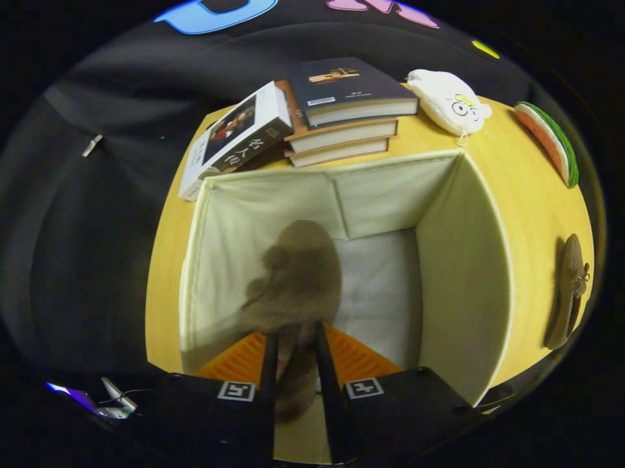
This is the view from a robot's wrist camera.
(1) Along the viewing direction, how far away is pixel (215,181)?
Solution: Approx. 15.5 centimeters
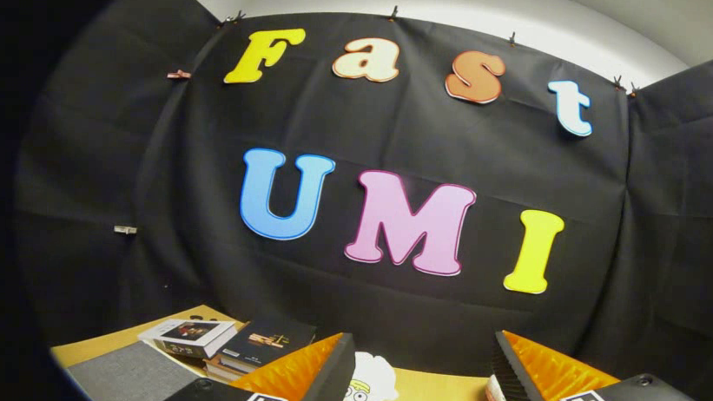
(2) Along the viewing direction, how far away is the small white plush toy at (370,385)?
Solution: Approx. 46.5 centimeters
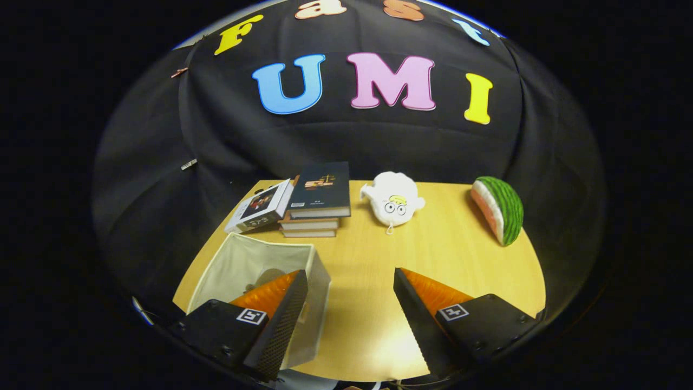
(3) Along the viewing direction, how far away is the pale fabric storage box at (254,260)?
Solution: Approx. 35.0 centimeters
